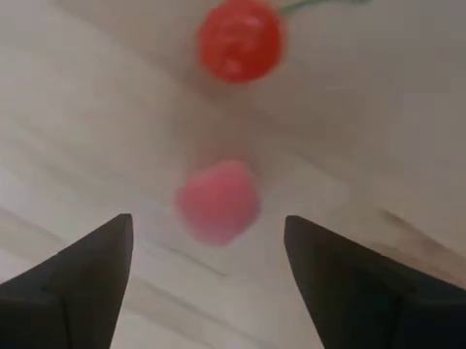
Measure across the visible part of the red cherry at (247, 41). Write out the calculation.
Actual size ~ 2.5 cm
Opposite edges: (199, 41), (282, 41)
Size in the image = 282 - 199 = 83 px
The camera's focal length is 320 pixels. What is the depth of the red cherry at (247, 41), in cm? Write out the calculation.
Distance from the camera = focal length * actual size / size in the image = 320 * 2.5 / 83 = 9.6 cm
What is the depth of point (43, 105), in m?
0.123
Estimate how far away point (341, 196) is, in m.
0.127
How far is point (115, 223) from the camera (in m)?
0.089
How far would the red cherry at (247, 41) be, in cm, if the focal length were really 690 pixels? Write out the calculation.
Distance from the camera = focal length * actual size / size in the image = 690 * 2.5 / 83 = 20.8 cm
